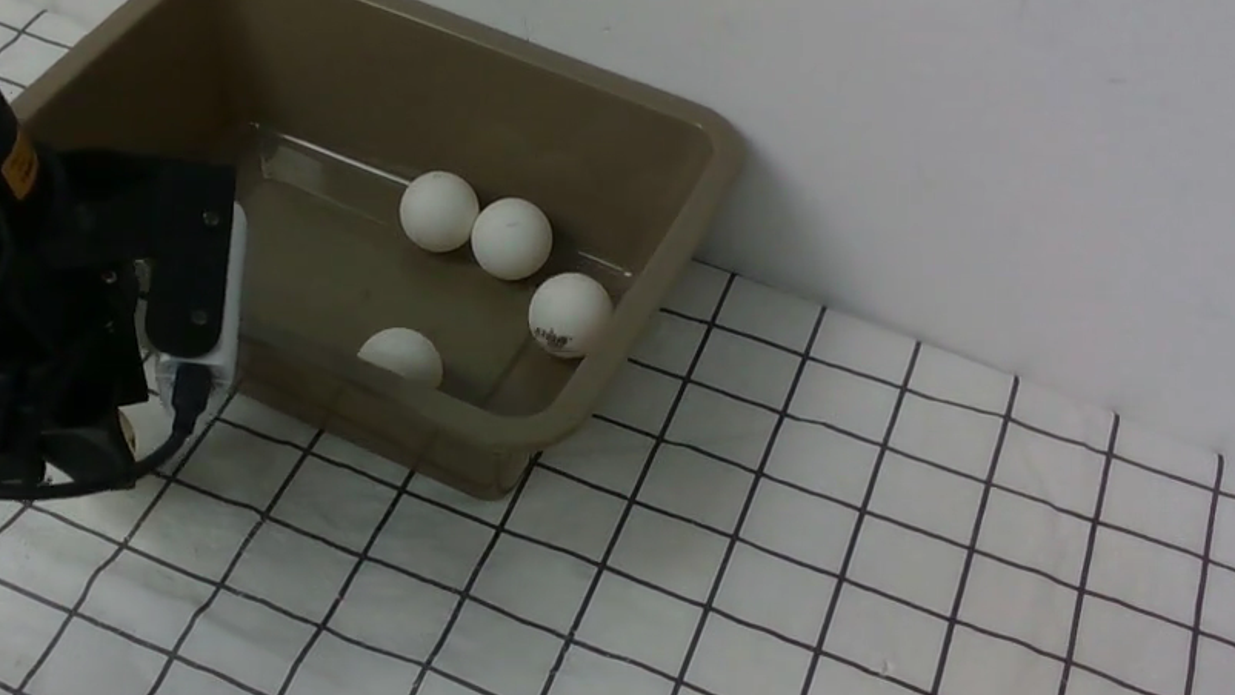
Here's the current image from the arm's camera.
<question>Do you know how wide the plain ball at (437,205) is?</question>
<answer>4.0 centimeters</answer>
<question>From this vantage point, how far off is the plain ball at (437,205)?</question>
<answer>70.0 centimeters</answer>
